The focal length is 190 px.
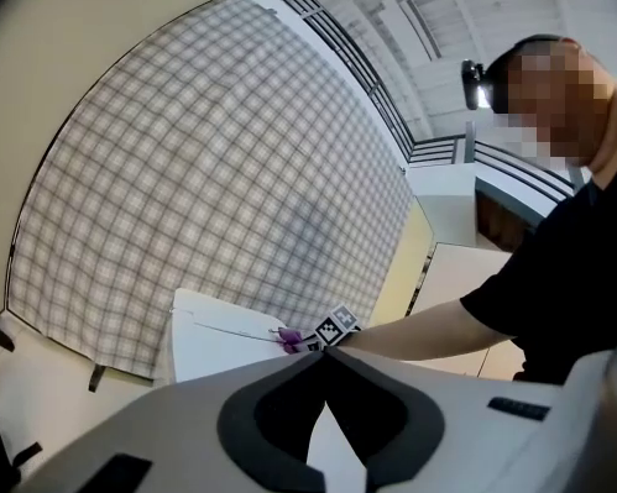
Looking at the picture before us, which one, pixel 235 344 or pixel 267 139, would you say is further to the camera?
pixel 267 139

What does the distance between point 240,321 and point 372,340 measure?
0.375 m

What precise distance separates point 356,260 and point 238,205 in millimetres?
791

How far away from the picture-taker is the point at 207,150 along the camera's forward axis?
0.610 metres

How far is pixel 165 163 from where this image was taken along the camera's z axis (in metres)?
0.540

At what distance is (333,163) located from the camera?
3.118 ft

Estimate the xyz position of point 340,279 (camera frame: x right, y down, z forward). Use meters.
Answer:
(0.196, 0.204, 1.109)

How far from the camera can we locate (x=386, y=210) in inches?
51.55

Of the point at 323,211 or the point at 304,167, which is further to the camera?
the point at 323,211

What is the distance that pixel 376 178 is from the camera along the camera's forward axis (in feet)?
3.928

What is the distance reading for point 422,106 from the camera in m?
3.651

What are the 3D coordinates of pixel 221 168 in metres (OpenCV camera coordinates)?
(-0.327, -0.295, 0.653)

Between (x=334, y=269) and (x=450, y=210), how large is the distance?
2.522m

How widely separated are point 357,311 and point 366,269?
31.7cm

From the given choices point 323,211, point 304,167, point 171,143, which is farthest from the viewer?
point 323,211

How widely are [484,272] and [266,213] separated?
2285 mm

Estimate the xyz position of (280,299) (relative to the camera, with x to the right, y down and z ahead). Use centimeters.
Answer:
(-13.7, 25.2, 85.9)

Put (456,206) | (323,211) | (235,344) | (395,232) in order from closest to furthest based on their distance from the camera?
(235,344) → (323,211) → (395,232) → (456,206)

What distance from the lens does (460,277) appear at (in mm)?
1701

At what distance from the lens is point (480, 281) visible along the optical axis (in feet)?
5.017

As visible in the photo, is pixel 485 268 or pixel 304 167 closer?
pixel 304 167

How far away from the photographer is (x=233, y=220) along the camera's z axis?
69.8 centimetres

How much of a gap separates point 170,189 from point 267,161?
15.43 inches
